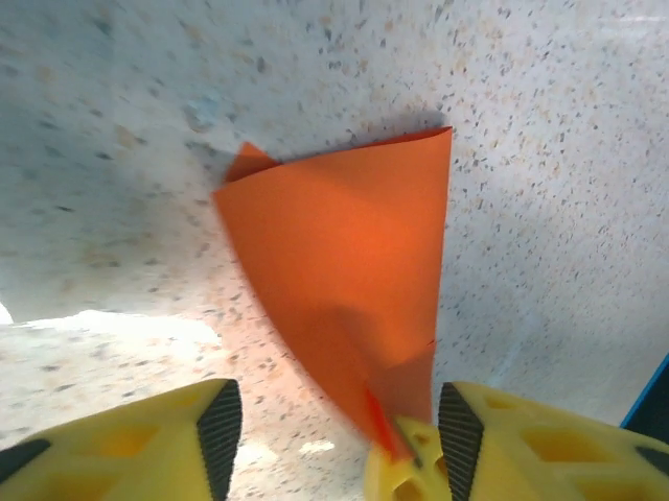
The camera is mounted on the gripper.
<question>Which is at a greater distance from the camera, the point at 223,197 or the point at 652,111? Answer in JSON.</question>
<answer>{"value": "point at 652,111"}</answer>
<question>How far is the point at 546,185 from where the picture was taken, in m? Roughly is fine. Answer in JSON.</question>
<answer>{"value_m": 0.20}</answer>
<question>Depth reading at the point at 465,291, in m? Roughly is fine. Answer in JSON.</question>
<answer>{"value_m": 0.20}</answer>
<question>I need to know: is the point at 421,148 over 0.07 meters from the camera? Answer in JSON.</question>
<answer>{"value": true}</answer>
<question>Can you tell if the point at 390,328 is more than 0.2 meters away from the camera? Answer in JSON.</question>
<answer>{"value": false}</answer>
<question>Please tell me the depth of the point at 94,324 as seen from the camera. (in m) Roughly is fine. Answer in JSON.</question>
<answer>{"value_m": 0.11}</answer>
